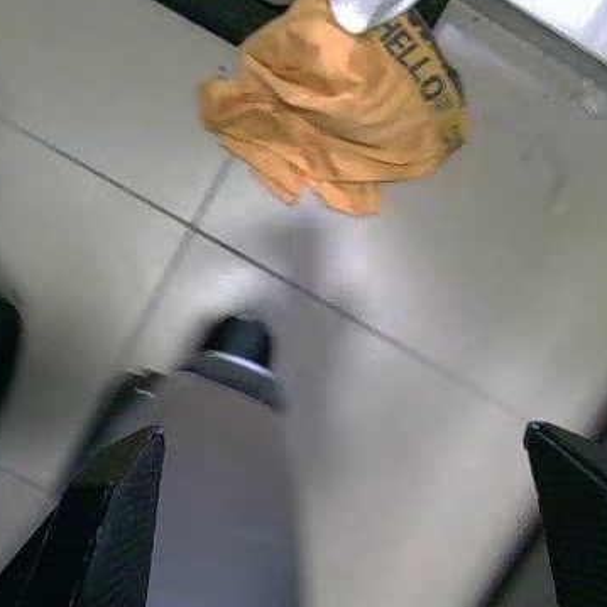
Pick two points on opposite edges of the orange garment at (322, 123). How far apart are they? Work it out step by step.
Actual size ≈ 18.1 cm
Edge pixels: (264, 182), (424, 22)
Apparent size = √((424 - 264)² + (182 - 22)²) = 226 px
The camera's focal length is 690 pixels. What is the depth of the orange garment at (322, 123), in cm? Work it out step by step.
Depth = focal length × actual size / apparent size = 690 × 18.1 / 226 = 55.3 cm
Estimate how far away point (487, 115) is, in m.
0.592
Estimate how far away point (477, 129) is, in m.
0.594
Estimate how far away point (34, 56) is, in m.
0.589
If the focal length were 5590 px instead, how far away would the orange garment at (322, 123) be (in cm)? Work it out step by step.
Depth = focal length × actual size / apparent size = 5590 × 18.1 / 226 = 447.7 cm
